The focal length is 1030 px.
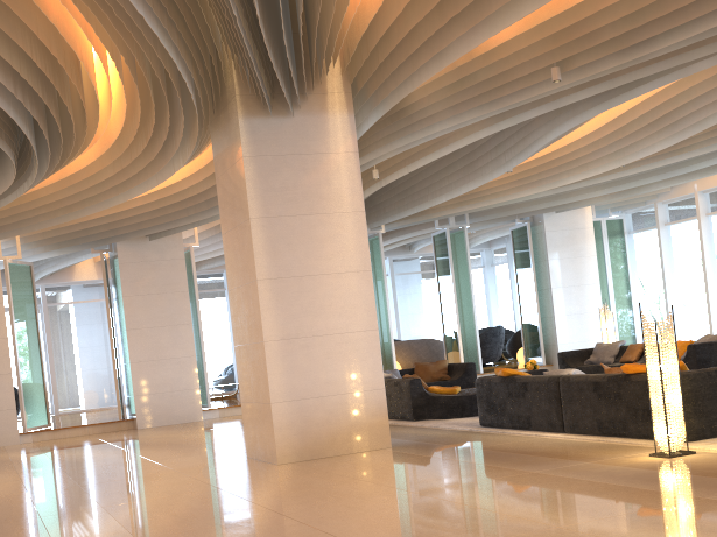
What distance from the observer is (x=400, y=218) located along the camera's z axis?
20.6m

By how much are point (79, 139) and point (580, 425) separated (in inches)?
270

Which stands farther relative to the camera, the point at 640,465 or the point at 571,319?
the point at 571,319

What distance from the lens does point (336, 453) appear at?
34.5ft

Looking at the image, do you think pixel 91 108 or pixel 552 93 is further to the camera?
pixel 91 108

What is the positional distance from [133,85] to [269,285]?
3.08m

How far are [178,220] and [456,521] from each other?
41.9 ft

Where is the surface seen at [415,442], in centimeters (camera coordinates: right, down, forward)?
(62, 188, 1105)

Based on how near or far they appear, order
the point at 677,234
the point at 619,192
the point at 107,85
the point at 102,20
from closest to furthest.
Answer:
the point at 102,20 → the point at 107,85 → the point at 619,192 → the point at 677,234

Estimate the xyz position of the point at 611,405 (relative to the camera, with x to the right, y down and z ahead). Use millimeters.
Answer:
(2291, 1245, 9265)

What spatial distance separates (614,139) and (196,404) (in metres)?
9.19

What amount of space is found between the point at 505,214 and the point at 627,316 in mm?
4117

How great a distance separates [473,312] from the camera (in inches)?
876

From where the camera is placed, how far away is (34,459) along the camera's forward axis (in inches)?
578

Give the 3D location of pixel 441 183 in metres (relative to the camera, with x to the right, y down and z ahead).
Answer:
(1.43, -1.46, 18.04)

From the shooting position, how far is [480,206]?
20123 millimetres

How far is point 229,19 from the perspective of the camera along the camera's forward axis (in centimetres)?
801

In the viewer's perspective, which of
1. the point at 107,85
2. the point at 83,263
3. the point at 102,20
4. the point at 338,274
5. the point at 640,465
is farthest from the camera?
the point at 83,263

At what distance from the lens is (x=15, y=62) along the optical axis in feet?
28.4

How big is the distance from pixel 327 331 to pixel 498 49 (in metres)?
3.35

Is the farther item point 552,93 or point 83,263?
point 83,263

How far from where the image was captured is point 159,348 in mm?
19534

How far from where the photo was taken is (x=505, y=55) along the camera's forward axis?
34.7 feet
